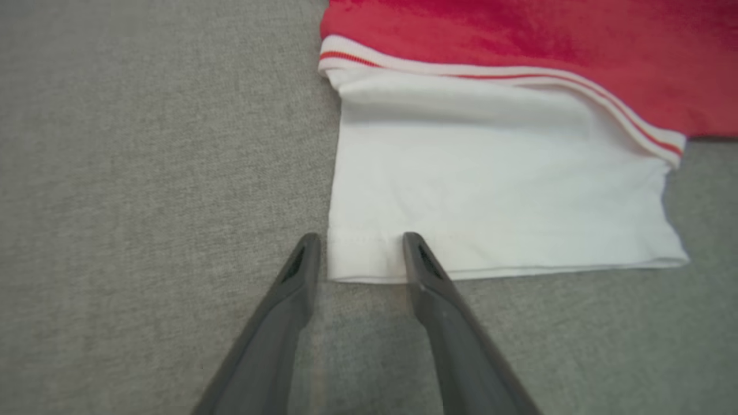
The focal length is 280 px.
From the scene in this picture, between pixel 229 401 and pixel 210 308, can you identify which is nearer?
pixel 229 401

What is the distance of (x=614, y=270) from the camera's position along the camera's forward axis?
0.337 ft

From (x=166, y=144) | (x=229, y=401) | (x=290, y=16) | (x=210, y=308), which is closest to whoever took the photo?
(x=229, y=401)

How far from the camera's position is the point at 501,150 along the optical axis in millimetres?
112

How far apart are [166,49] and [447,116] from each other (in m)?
0.13

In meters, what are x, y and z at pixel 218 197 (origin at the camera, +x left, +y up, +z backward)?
(0.053, 0.000, -0.100)

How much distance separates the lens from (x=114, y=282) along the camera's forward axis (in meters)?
0.09

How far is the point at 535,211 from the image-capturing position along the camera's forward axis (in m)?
0.10

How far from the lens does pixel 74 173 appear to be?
10.1 cm

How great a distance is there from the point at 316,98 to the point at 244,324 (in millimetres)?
90

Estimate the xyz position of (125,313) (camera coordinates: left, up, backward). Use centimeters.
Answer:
(7.4, -3.5, -8.4)

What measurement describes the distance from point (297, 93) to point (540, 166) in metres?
0.10

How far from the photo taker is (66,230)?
0.09m

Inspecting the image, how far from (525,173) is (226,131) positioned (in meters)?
0.12

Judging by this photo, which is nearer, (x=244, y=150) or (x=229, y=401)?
(x=229, y=401)

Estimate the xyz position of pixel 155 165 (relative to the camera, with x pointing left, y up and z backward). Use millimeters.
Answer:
(78, 13, -104)

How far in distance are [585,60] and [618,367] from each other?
125 millimetres

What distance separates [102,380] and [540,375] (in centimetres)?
13.1

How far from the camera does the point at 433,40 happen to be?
0.12m

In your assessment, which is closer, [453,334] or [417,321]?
[453,334]

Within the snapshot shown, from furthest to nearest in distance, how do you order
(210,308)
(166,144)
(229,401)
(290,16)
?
(290,16)
(166,144)
(210,308)
(229,401)

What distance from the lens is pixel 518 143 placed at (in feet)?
0.37

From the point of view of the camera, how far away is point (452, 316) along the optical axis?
6.8 cm
